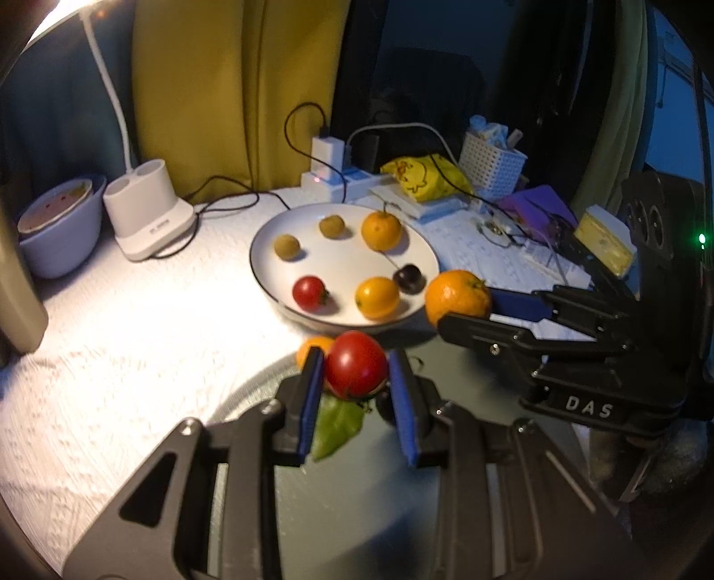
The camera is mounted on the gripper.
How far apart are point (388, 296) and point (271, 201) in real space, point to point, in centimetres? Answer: 23.7 centimetres
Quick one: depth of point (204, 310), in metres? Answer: 0.207 metres
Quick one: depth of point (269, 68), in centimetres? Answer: 23.7 centimetres
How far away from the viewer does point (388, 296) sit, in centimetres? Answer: 21.2 centimetres
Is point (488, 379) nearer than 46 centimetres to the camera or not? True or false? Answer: true
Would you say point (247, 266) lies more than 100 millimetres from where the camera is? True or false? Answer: true
